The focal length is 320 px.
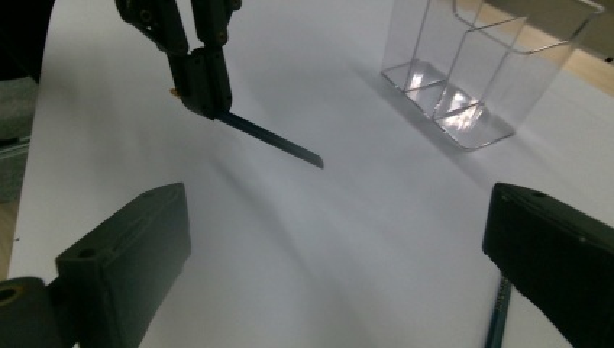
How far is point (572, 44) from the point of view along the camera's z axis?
0.195m

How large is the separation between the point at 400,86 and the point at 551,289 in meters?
0.253

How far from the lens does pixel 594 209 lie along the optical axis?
0.701 feet

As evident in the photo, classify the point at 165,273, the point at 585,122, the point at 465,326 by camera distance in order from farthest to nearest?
the point at 585,122 → the point at 465,326 → the point at 165,273

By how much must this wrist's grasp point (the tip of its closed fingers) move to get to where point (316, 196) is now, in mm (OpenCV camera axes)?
(-2, 10, 109)

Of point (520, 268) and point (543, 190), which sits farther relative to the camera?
point (543, 190)

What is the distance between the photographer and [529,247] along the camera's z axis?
0.076 meters

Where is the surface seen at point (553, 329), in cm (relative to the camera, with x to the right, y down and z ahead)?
(13.1, 8.3, 16.5)

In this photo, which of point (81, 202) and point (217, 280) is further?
point (81, 202)

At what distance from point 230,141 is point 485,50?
0.193 meters

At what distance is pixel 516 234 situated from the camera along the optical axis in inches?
3.16

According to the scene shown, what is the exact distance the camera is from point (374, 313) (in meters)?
0.170

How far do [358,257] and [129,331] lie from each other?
0.147m

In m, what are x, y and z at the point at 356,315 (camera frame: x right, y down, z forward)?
(0.027, 0.077, 0.170)

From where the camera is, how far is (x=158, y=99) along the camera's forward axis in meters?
0.294

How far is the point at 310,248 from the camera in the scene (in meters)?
0.196

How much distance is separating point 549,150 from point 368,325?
208 millimetres

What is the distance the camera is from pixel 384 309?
0.172m

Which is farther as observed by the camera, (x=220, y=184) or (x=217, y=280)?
(x=220, y=184)

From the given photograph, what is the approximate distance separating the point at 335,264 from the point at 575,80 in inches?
12.42

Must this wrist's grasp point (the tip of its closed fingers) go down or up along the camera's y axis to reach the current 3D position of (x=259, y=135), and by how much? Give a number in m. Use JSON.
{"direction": "up", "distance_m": 0.028}

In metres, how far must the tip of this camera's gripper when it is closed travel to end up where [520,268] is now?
0.059

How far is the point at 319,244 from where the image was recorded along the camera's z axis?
7.79 inches

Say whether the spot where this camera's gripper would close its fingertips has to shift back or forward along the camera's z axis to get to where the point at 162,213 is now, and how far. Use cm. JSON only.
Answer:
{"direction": "back", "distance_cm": 3.8}

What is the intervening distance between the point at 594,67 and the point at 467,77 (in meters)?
0.260

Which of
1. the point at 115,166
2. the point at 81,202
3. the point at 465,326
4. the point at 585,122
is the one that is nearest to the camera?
the point at 465,326

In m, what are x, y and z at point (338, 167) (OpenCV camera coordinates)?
(0.024, -0.004, 0.239)
